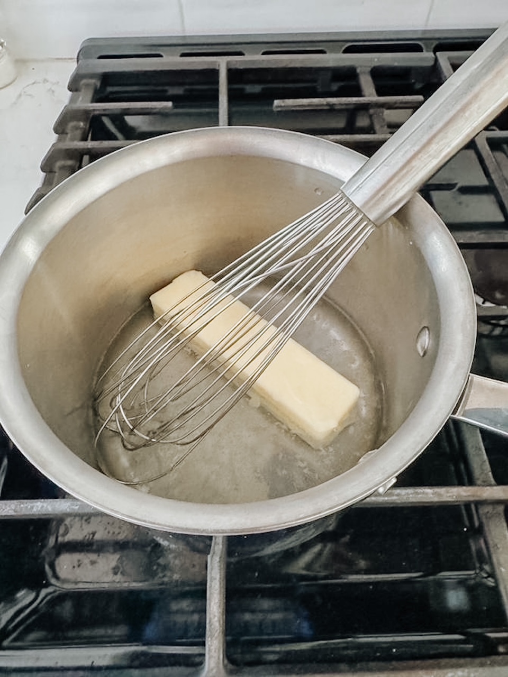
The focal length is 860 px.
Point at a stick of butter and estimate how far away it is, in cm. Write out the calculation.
Location: (282, 377)
Endpoints: (166, 286), (345, 424)
Size in the image = sqrt((345 - 166)^2 + (424 - 286)^2) = 226 px
Actual size ≈ 11.2 cm
Depth = focal length * actual size / size in the image = 860 * 11.2 / 226 = 42.6 cm
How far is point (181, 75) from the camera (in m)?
0.51
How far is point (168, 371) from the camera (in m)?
0.46
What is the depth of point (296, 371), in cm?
42.9
